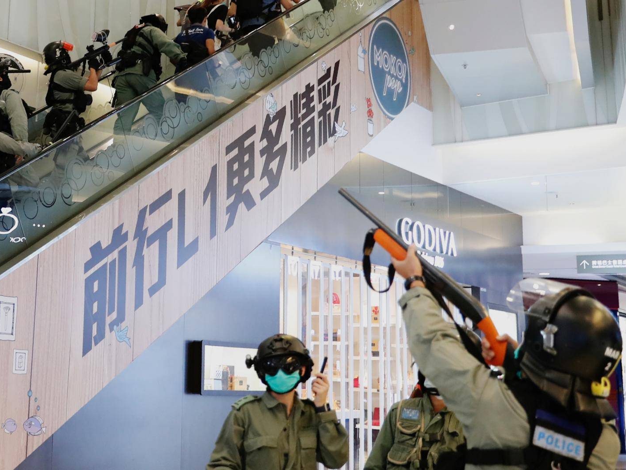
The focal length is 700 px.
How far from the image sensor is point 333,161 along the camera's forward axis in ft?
21.6

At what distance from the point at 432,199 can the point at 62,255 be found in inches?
334

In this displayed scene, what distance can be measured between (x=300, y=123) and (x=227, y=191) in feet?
4.15

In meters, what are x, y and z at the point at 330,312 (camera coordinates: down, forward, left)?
(0.97, 8.76, -0.22)

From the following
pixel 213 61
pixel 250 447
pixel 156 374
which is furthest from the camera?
pixel 156 374

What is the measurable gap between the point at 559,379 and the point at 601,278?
15.8 m

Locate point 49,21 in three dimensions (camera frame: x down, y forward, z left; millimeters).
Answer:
(-2392, 7799, 2952)

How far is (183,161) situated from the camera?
15.5 feet

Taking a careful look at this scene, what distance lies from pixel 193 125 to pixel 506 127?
7.58 meters

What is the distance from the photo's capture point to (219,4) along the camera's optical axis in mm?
6871

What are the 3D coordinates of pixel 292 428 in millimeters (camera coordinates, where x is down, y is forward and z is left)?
(903, 3266, 97)

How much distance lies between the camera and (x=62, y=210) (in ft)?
13.0

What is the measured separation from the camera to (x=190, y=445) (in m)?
6.72

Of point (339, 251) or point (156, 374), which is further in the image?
point (339, 251)

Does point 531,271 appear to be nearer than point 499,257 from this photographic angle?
No

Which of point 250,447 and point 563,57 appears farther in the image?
point 563,57

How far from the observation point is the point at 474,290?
12304 mm

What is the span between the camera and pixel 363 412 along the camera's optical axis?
940cm

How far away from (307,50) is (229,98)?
4.58 feet

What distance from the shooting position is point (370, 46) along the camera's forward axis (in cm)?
750

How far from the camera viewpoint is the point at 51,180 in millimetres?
3911

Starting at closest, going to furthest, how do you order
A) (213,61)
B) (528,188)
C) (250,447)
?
1. (250,447)
2. (213,61)
3. (528,188)

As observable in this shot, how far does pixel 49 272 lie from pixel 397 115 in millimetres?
5153
